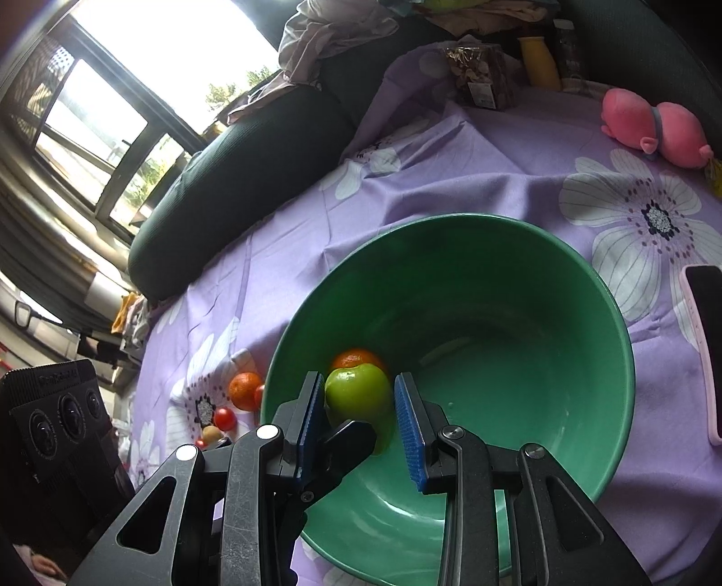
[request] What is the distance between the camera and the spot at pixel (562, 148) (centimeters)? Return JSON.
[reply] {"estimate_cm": 23.2}
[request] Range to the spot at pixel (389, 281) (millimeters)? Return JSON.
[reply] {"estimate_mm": 203}
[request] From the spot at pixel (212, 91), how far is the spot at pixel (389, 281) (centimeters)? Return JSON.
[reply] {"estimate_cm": 130.7}
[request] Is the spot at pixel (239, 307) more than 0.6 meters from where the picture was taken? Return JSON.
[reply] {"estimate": false}
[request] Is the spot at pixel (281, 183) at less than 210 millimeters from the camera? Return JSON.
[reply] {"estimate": false}
